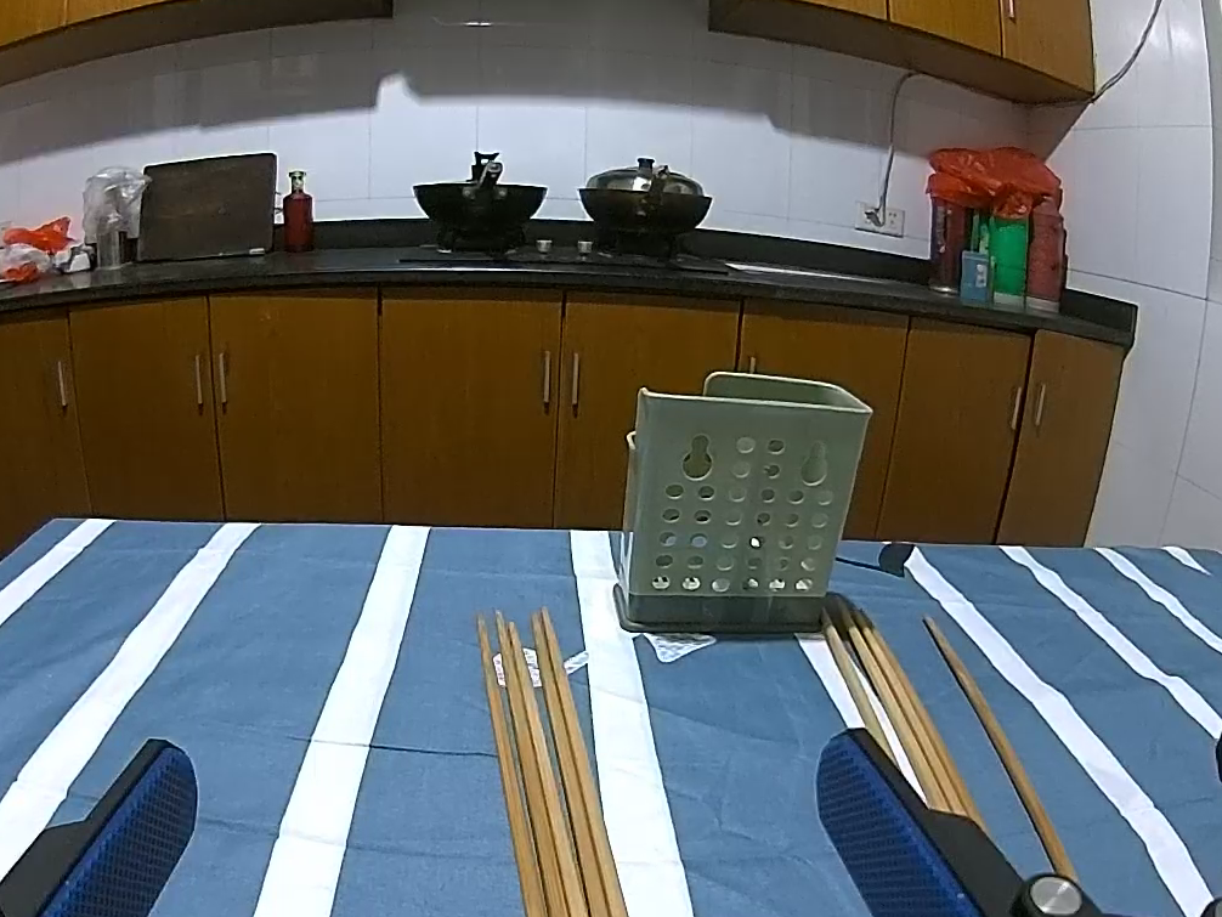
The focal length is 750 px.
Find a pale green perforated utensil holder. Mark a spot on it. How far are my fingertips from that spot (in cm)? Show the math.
Where the fingertips would meet: at (506, 721), depth ≈ 13.1 cm
Pale green perforated utensil holder: at (742, 475), depth ≈ 40.7 cm
Forward = object depth - fingertip depth = 40.7 - 13.1 = 27.6 cm
Right of the fingertips ≈ 13.2 cm
Down from the fingertips ≈ -6.3 cm
Total distance = √(forward² + right² + down²) = √(27.6² + 13.2² + (-6.3)²) = 31.2 cm
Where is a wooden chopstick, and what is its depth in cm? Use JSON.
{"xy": [493, 689], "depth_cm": 38.7}
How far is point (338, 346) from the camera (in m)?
1.555
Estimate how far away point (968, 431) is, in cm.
161.1
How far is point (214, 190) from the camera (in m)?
1.902
